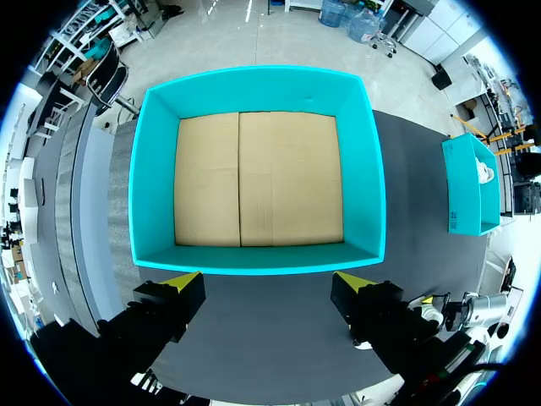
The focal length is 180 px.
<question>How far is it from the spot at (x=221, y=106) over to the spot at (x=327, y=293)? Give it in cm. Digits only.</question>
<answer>45.6</answer>
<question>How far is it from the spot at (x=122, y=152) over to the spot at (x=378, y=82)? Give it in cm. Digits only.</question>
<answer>142.6</answer>
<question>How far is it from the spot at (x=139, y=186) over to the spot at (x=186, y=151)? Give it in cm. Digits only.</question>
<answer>14.8</answer>
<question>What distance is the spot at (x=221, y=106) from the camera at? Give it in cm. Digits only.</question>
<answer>31.5</answer>
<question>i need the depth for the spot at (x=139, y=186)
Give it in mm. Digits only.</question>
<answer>226</answer>
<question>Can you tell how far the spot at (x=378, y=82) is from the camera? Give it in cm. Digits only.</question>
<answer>82.3</answer>
